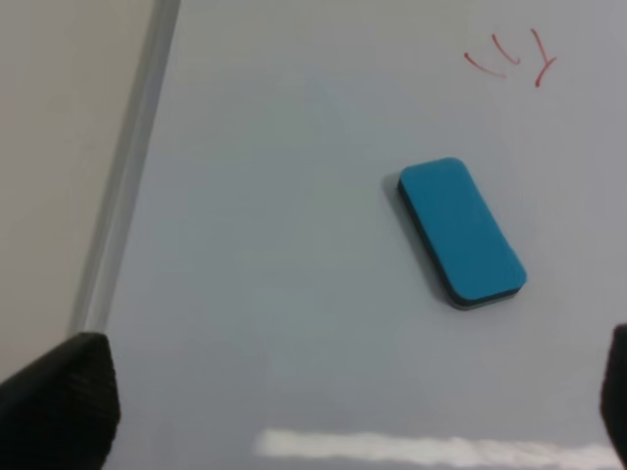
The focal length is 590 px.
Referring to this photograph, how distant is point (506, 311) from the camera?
38.4cm

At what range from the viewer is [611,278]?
1.307 ft

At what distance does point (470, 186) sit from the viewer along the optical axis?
1.357 feet

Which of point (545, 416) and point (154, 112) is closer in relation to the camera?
point (545, 416)

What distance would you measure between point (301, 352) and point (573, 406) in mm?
164

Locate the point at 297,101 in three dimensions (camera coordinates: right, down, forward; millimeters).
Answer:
(-17, -109, 471)

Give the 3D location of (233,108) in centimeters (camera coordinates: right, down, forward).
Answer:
(-6.7, -10.3, 46.8)

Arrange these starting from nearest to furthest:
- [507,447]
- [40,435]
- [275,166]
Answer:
[40,435]
[507,447]
[275,166]

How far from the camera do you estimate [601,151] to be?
17.62 inches

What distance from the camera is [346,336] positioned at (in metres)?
0.37

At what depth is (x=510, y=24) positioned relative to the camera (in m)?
0.51

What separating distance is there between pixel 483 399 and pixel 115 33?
0.43m

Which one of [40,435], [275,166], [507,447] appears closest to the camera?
[40,435]

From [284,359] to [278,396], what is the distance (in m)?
0.02

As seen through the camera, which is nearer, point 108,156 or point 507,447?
point 507,447

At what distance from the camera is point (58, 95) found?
488mm

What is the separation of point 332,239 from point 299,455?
0.15 m

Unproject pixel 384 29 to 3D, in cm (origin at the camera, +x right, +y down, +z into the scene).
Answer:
(5.6, -17.8, 51.0)

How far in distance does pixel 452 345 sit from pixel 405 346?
29 mm

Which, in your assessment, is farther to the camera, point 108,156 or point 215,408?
point 108,156

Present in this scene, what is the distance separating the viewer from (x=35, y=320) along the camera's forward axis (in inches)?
14.45

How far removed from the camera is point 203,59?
49.4 centimetres

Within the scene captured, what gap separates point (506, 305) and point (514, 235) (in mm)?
54
